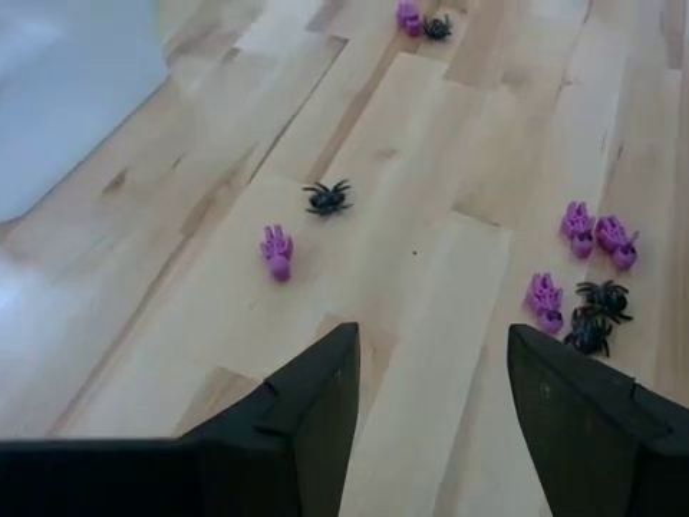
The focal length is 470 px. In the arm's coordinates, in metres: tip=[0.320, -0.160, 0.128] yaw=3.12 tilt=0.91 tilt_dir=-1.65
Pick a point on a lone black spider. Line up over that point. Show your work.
Lone black spider: at (327, 197)
Spot straight below the gripper: (397, 449)
Offset right in the picture: about -0.043 m
Offset up in the picture: about 0.151 m
Picture right, in the arm's axes = (cos(yaw), sin(yaw)) = (cos(3.12), sin(3.12)) = (-1.000, 0.022)
Picture up, in the arm's axes = (-sin(yaw), cos(yaw)) = (-0.022, -1.000)
Move = offset right * picture right + offset up * picture up = -0.043 * (-1.000, 0.022) + 0.151 * (-0.022, -1.000) = (0.040, -0.152) m
New position = tip + move = (0.320, -0.160) + (0.040, -0.152) = (0.360, -0.312) m
Distance to move = sqrt(0.040^2 + (-0.152)^2) = 0.157 m
Lined up before moving (within 0.02 m)? 0.157 >= 0.02, so no
